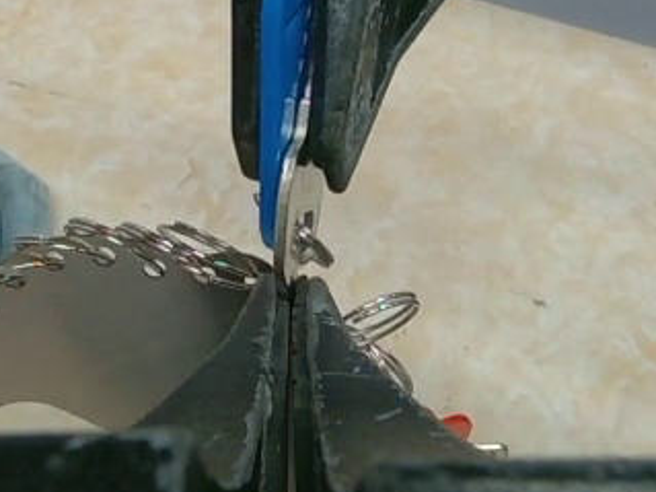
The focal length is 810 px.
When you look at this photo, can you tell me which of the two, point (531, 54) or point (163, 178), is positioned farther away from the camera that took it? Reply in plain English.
Point (531, 54), it's more distant.
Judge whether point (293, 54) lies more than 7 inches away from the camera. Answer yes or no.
no
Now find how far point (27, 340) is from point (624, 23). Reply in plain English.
That's roughly 25.0 inches.
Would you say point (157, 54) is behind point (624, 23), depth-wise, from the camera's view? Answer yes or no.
no
